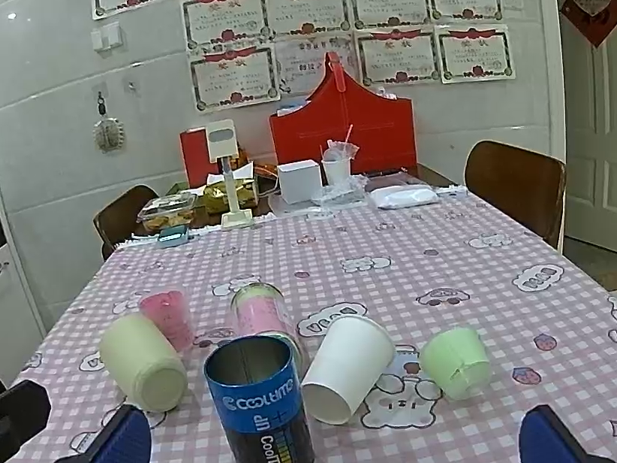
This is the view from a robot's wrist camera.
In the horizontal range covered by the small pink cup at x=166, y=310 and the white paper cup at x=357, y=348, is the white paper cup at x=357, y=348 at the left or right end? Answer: Right.
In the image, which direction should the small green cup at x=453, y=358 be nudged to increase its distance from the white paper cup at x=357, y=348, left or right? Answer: Right.
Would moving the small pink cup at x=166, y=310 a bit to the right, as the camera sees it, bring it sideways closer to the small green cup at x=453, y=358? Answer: Yes.
